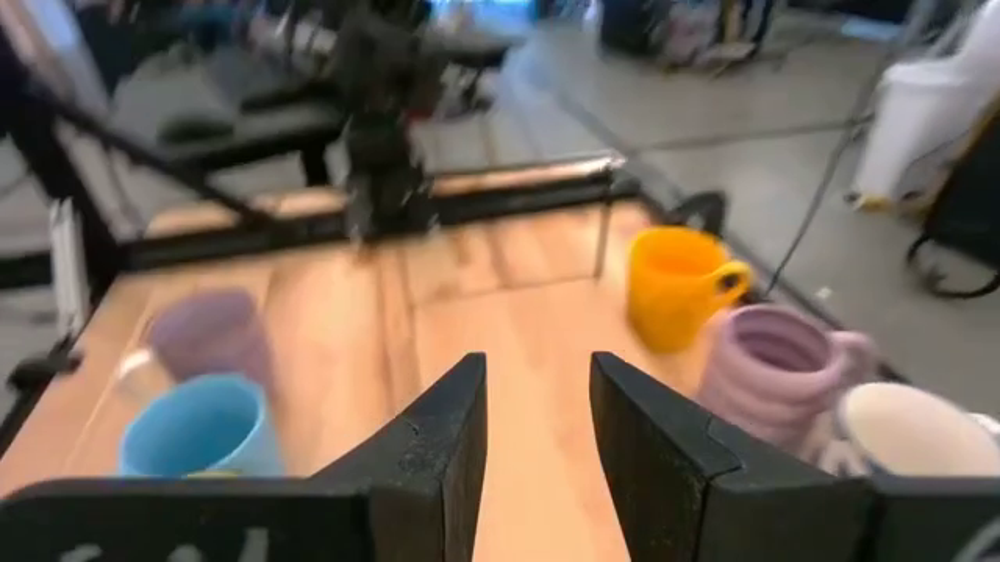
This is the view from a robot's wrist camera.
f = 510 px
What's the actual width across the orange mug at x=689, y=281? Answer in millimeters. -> roughly 113 millimeters
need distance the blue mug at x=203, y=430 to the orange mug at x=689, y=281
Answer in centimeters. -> roughly 41.0 centimeters
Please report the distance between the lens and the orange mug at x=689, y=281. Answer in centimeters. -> roughly 44.9 centimeters
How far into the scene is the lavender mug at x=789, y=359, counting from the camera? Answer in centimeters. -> roughly 39.3 centimeters
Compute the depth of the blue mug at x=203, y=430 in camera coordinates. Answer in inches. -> roughly 14.7 inches
